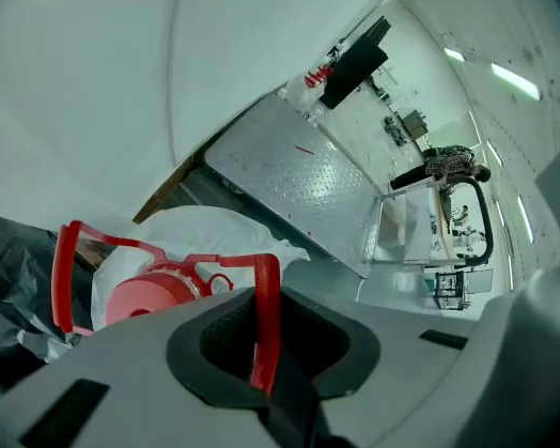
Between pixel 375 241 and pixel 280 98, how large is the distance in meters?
1.07

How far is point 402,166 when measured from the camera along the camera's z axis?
3091 millimetres

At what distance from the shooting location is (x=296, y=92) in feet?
3.50

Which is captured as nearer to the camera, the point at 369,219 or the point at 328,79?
the point at 369,219

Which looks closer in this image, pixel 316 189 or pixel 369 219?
pixel 316 189

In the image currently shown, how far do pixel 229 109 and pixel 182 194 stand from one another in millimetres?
420

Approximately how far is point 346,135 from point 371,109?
2.11 m

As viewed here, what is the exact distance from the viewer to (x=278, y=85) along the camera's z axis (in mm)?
855

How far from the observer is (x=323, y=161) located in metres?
0.86

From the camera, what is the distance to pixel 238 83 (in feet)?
1.50

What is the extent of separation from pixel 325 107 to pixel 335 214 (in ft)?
6.47

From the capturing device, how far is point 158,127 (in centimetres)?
28.8

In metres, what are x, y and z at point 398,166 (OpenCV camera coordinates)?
(2.524, -1.167, 2.920)

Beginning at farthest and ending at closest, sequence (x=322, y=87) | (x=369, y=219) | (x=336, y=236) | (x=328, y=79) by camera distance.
(x=328, y=79)
(x=322, y=87)
(x=369, y=219)
(x=336, y=236)

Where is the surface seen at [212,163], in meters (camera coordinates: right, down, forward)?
(-0.258, -0.232, 0.556)

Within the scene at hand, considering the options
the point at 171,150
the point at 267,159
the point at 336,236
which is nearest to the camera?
the point at 171,150

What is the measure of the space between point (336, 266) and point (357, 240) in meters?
0.24

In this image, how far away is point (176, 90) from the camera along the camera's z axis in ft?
0.80

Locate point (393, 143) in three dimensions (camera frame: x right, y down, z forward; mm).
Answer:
(2767, -1851, 3205)

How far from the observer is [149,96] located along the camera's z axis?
0.642 feet

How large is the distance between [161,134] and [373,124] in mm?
3816

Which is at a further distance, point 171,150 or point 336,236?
point 336,236

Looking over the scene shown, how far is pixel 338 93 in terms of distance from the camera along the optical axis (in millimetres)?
1747
